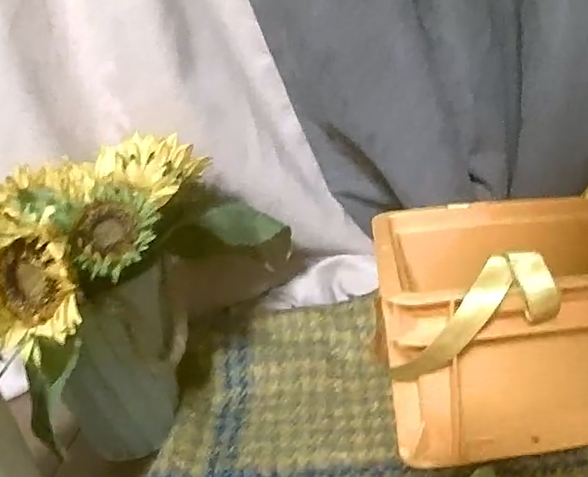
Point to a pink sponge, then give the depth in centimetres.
I don't see a pink sponge.
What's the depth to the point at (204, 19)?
49.0 cm.
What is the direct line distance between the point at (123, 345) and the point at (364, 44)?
31.7 cm.
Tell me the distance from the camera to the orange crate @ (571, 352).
29.9 cm.
